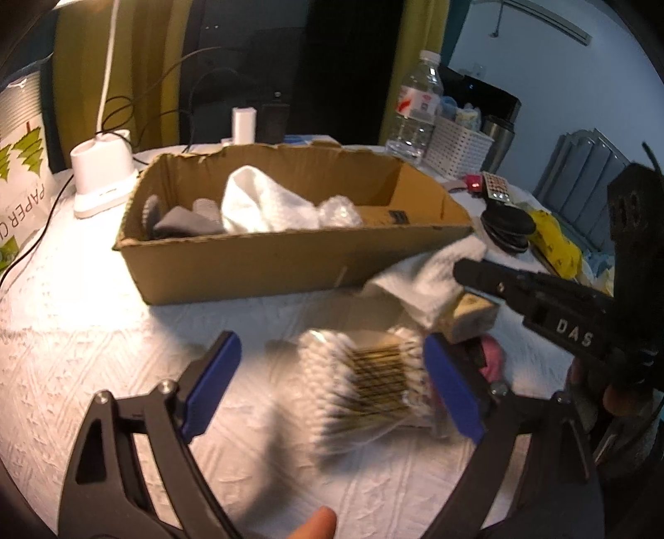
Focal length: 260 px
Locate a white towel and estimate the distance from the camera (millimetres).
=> (265,203), 176 mm
